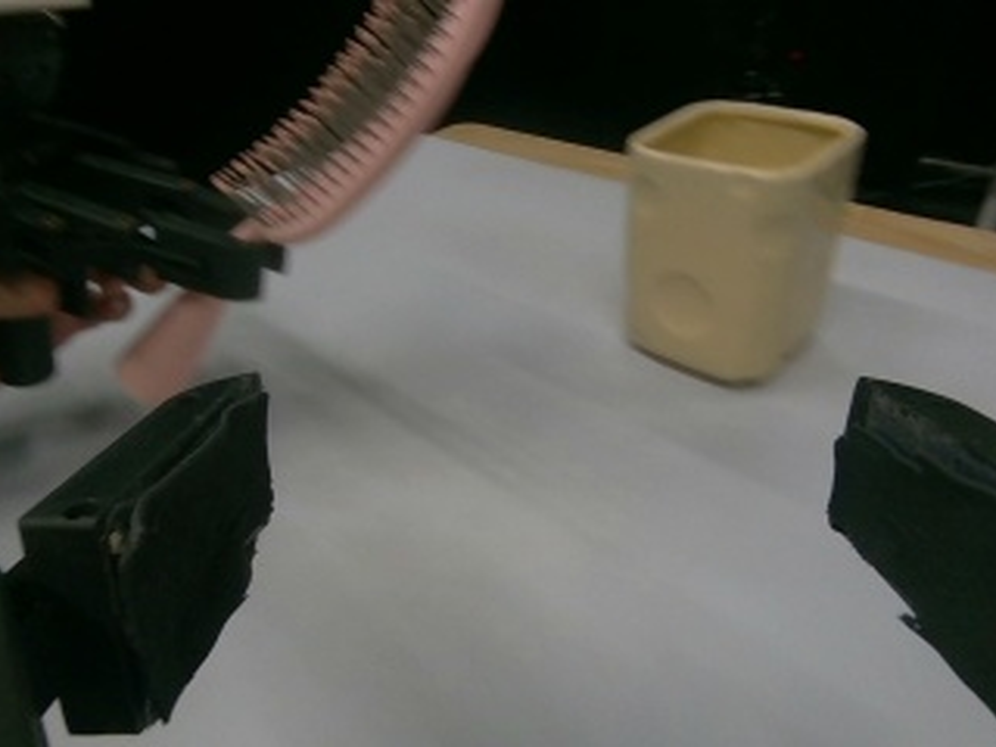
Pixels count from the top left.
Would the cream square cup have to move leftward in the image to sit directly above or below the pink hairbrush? Yes
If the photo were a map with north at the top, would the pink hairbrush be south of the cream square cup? No
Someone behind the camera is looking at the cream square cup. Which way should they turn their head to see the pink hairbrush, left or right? Left
